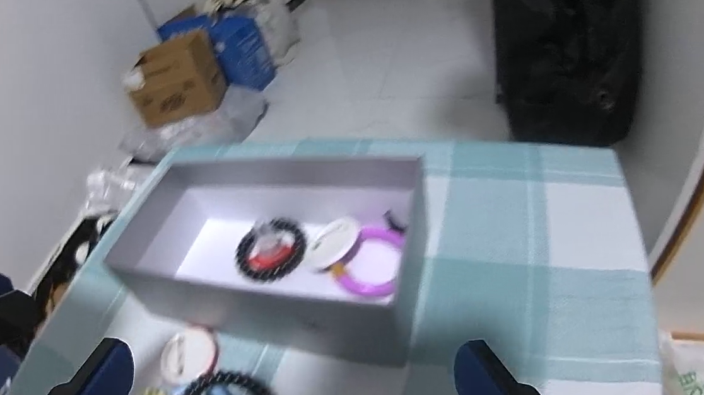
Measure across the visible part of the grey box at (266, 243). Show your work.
Real size ~ 11.1 cm
Opposite edges: (254, 337), (278, 158)
Size in the image = sqrt((278 - 254)**2 + (337 - 158)**2) = 181 px
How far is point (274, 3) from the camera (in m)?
1.389
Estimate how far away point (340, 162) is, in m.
0.227
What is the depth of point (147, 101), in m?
1.113
